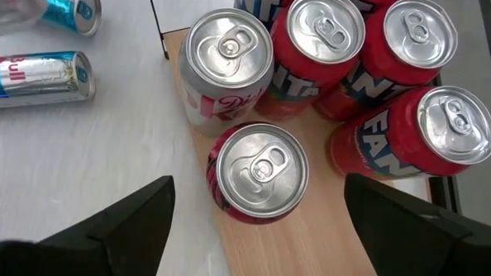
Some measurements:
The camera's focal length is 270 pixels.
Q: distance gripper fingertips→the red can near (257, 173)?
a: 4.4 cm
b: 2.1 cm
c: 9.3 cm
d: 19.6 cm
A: a
